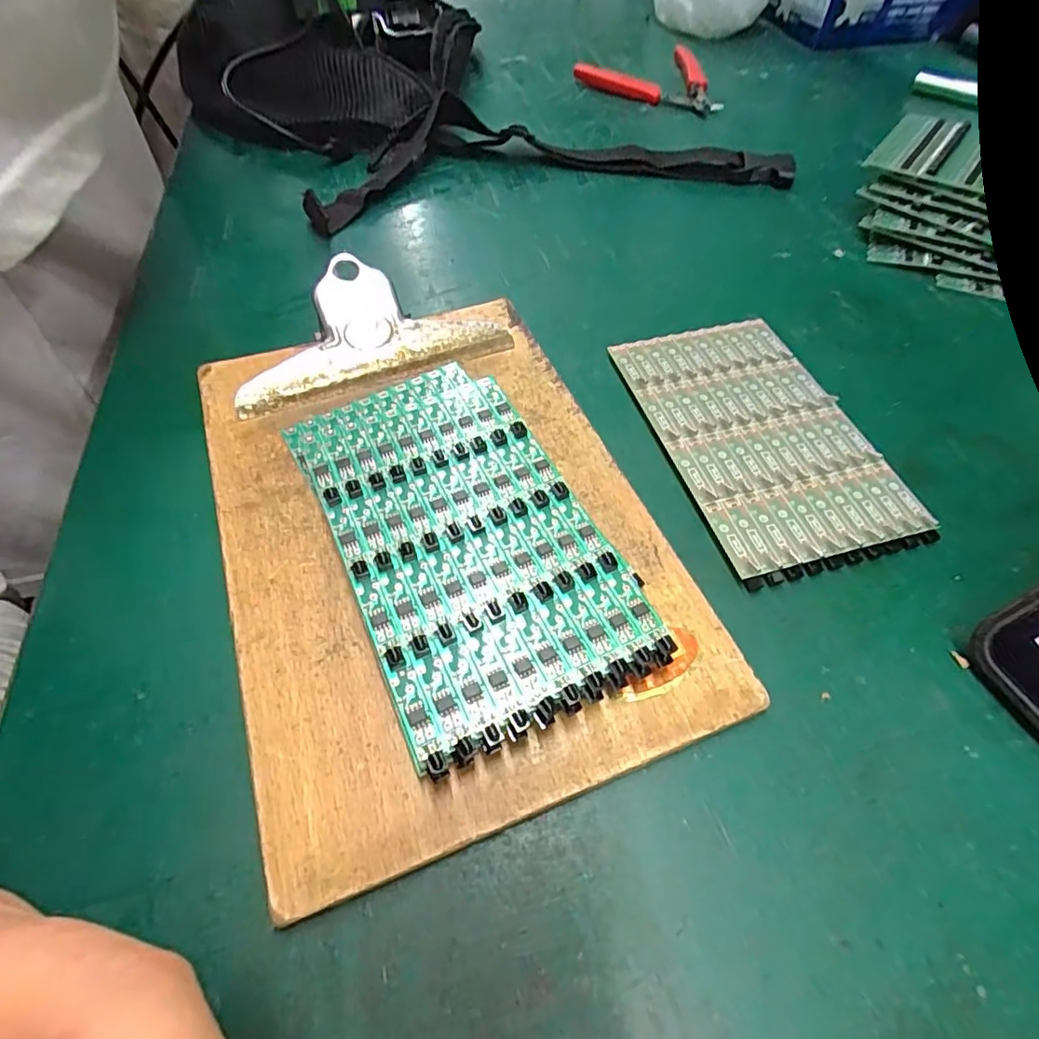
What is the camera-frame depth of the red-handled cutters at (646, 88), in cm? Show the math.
Edges: (573, 72), (723, 103)
Real size across the line of sight ≈ 12.5 cm
Size in pixels = √((723 − 573)² + (103 − 72)²) = 153 px
Focal length ≈ 570 px
Depth = focal length × real size ÷ size in pixels = 570 × 12.5 ÷ 153 = 46.6 cm
